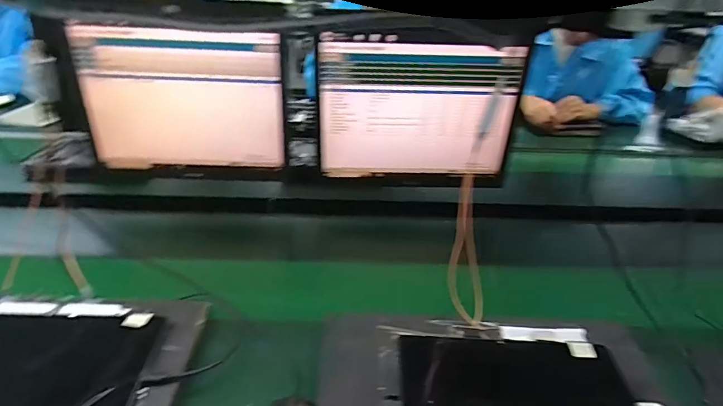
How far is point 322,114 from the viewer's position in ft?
2.515

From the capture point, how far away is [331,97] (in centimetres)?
75.1

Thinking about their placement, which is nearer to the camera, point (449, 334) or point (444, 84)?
point (449, 334)

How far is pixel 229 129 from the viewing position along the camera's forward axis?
80.8cm

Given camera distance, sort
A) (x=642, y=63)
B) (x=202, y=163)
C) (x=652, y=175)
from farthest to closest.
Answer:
(x=642, y=63) → (x=652, y=175) → (x=202, y=163)

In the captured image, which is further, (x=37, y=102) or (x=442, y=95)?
(x=37, y=102)

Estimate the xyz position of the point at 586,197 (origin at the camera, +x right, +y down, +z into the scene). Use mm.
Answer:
(589, -14, 1163)

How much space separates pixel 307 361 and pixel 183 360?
14.2 centimetres

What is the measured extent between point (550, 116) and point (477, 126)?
0.520 meters

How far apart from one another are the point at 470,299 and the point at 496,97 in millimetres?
369

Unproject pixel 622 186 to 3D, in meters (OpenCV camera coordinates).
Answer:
(0.645, -0.041, 1.100)

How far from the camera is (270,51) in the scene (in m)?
0.727

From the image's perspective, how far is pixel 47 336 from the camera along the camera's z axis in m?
0.499

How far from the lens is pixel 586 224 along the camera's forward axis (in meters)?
0.911

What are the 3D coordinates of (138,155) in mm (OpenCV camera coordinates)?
(-409, -87, 816)

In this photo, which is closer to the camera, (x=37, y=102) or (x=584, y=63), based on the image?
(x=37, y=102)

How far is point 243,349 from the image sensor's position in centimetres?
57.3

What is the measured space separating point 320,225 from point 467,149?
313mm

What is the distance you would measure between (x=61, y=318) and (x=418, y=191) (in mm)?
556

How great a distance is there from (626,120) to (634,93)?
0.078 meters

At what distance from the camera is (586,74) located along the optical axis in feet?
4.267

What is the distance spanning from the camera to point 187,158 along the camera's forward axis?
2.714ft

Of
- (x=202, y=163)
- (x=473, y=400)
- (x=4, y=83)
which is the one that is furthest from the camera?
(x=4, y=83)
